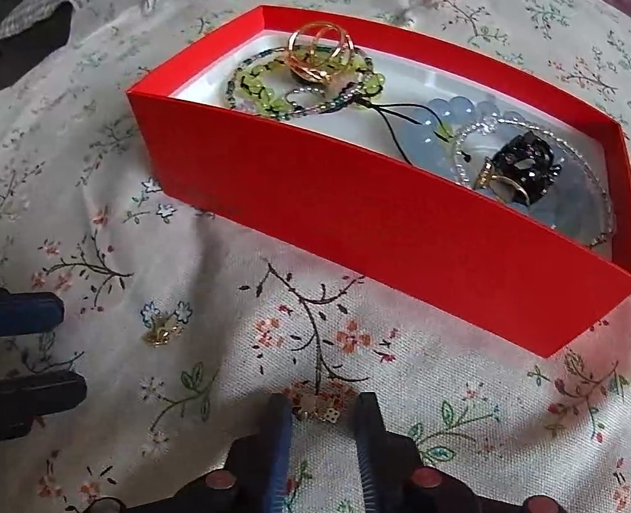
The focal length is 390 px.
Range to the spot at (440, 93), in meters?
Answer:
0.149 m
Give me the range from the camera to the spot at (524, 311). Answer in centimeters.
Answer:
11.0 cm
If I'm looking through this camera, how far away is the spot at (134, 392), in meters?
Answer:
0.120 m
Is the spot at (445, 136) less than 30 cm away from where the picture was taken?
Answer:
yes
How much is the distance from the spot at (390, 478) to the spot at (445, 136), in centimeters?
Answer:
11.2 cm
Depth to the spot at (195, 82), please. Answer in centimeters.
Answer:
14.7 cm
